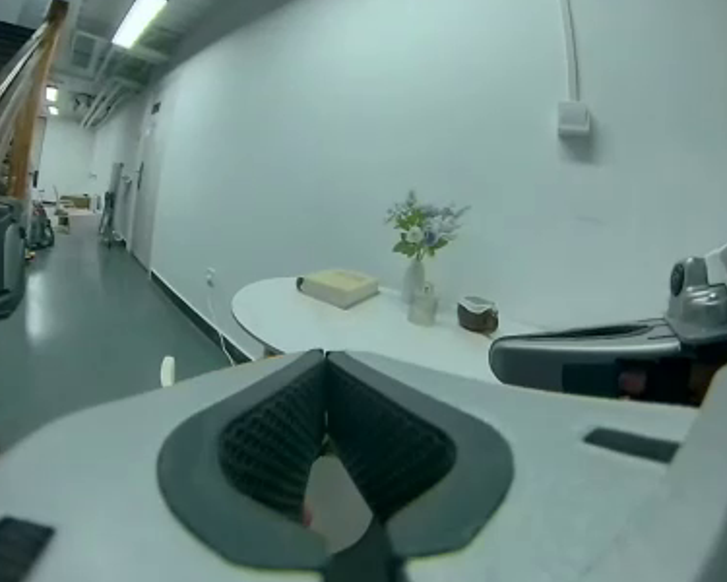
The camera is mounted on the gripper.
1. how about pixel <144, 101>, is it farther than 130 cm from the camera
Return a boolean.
True
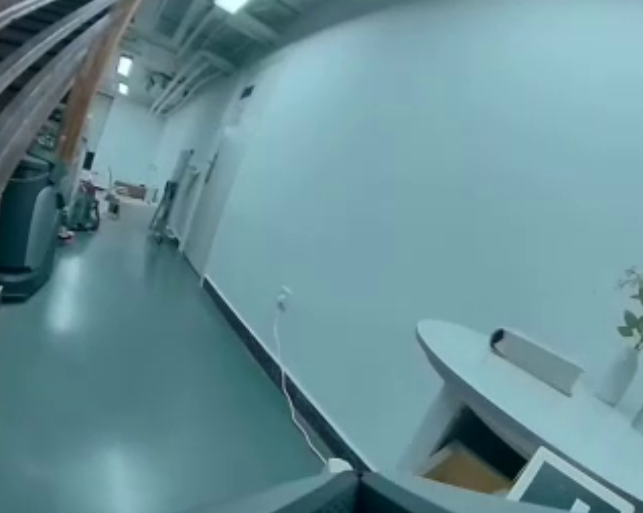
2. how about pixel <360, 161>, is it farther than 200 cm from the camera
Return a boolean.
False
